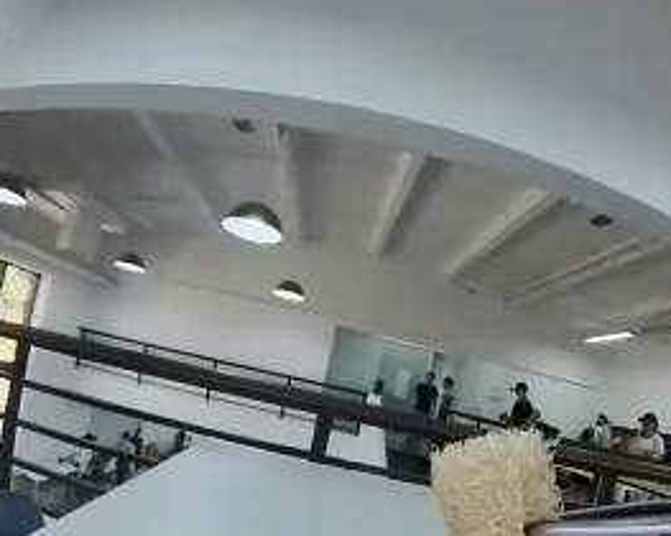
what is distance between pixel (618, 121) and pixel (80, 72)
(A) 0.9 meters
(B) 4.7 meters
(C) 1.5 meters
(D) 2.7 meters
D
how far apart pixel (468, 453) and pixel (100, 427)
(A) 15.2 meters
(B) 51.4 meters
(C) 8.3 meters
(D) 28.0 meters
C
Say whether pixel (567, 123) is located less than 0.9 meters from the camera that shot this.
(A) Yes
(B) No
B
